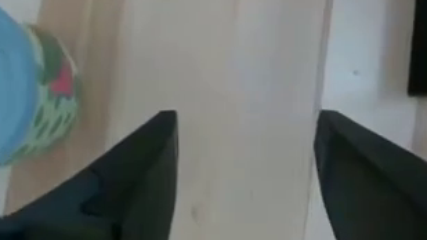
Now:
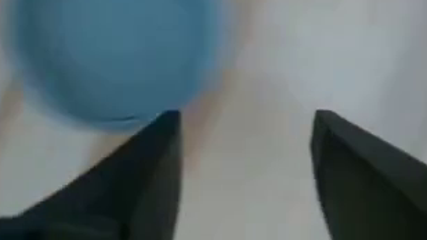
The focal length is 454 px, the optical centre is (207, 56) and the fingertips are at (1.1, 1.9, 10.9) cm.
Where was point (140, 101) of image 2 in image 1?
out of view
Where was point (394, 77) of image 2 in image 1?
[267, 66]
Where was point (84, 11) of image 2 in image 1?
out of view
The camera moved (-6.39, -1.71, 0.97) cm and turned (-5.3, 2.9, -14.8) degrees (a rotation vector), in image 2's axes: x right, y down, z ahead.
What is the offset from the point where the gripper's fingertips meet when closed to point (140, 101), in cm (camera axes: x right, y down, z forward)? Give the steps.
Same point in image 1: out of view, so can't triangulate
Estimated depth ≈ 13.8 cm
Right of the camera = (x - centre x) × depth / focal length = (140 - 207) × 13.8 / 454 = -2.0 cm
Down from the camera = (y - centre y) × depth / focal length = (101 - 56) × 13.8 / 454 = 1.4 cm
Offset = (right, down, depth) - fingertips = (-2.0, 1.4, 13.8) - (1.1, 1.9, 10.9) = (-3.1, -0.5, 2.9) cm
Is that point where the fingertips would close? no
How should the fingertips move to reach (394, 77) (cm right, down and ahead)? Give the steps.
Same point in image 1: (267, 66)
Lens distortion: small
Corrected for the turn = (267, 66) rotated by (5.3, -2.9, 14.8) degrees = (245, 36)
Disparity in x = 245 - 394 = -149 px
Pixels from centre = 245 - 207 = 38 px
Depth = (focal length × move right - pixels from centre × move ahead) / disparity = (454 × (-6.39) - 38 × 0.97) / (-149) = (-2901.06 - 36.86) / (-149) = -2937.92 / (-149) = 19.7 cm
Right of the camera = (x - centre x) × depth / focal length = (394 - 207) × 19.7 / 454 = 8.1 cm
Down from the camera = (y - centre y) × depth / focal length = (77 - 56) × 19.7 / 454 = 0.9 cm
Offset = (right, down, depth) - fingertips = (8.1, 0.9, 19.7) - (1.1, 1.9, 10.9) = (7.0, -1.0, 8.8) cm
Is that point where the fingertips would close? no
